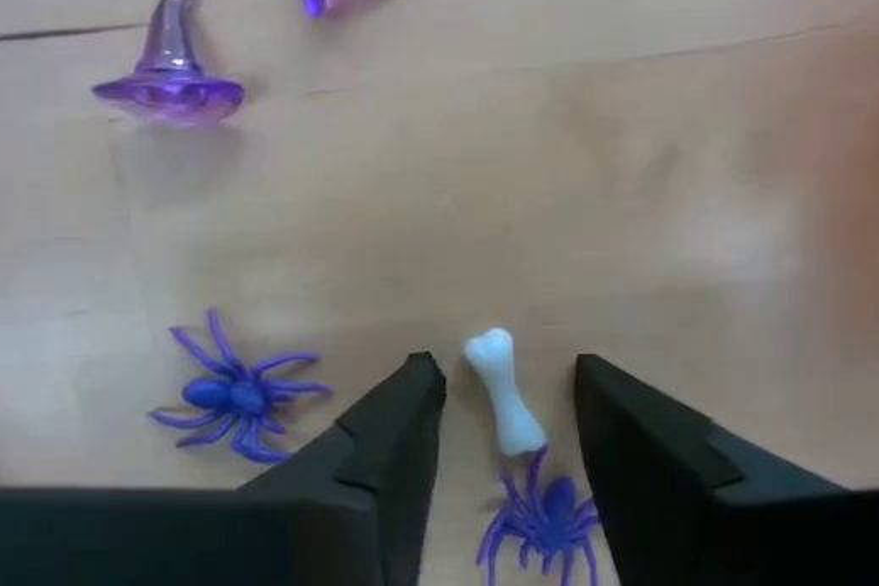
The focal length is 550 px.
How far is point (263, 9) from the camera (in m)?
0.084
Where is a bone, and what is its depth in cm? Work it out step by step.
Location: (503, 390)
Edge pixels: (484, 333), (525, 455)
Span in the image = √((525 − 484)² + (455 − 333)²) = 129 px
Real span ≈ 2.3 cm
Distance = focal length × real span / span in the image = 550 × 2.3 / 129 = 9.8 cm
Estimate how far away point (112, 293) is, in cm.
9.1
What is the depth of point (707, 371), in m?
0.099
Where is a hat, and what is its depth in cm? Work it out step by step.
Location: (170, 70)
Edge pixels: (146, 42), (237, 110)
Span in the image = √((237 − 146)² + (110 − 42)²) = 114 px
Real span ≈ 1.7 cm
Distance = focal length × real span / span in the image = 550 × 1.7 / 114 = 8.2 cm
